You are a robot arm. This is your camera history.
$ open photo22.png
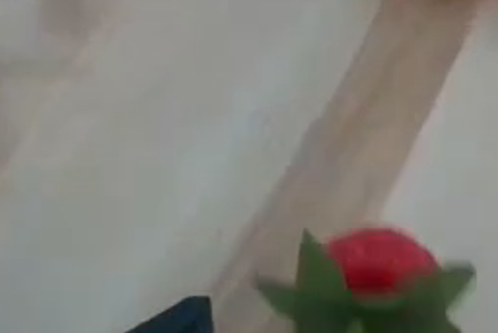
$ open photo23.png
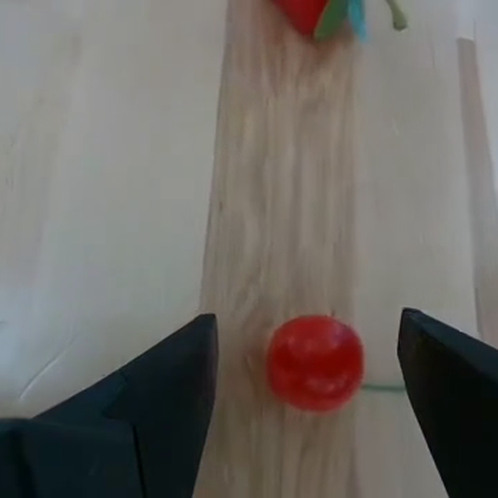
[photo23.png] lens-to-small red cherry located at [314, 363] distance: 11.0 centimeters
